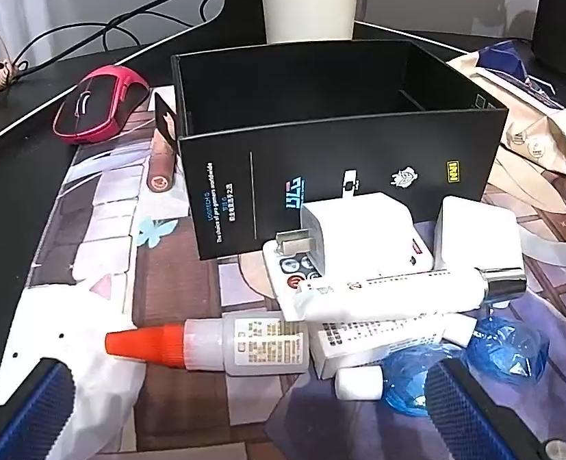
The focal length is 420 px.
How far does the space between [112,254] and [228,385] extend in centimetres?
10.5

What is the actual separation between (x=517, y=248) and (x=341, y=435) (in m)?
0.128

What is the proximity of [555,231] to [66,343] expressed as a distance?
29.7 centimetres

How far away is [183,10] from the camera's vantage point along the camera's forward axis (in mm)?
506

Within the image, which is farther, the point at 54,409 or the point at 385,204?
the point at 385,204

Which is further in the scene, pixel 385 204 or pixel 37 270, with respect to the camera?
pixel 37 270

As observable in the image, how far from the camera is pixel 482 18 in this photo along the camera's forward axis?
599 millimetres

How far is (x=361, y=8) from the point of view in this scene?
54.2 centimetres

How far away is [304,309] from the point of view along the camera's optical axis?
0.155 m

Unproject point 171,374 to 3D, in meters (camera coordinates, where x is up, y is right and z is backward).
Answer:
(-0.062, -0.047, -0.168)

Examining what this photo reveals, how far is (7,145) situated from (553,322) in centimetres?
43.9

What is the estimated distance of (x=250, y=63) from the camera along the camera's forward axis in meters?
0.268

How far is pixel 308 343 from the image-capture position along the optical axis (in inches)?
6.45

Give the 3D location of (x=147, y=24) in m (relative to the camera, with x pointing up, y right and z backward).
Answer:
(0.284, -0.182, -0.509)

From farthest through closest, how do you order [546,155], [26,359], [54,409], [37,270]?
[546,155]
[37,270]
[26,359]
[54,409]

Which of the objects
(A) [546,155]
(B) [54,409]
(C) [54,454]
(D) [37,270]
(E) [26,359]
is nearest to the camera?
(B) [54,409]

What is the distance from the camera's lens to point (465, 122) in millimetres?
200

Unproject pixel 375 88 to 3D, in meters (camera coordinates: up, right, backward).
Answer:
(0.107, 0.072, -0.303)

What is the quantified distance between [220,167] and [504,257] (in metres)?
0.144

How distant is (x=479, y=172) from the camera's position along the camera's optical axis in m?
0.228

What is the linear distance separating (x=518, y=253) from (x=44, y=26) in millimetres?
647

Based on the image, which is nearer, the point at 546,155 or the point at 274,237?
the point at 274,237

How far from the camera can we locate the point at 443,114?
0.638 ft
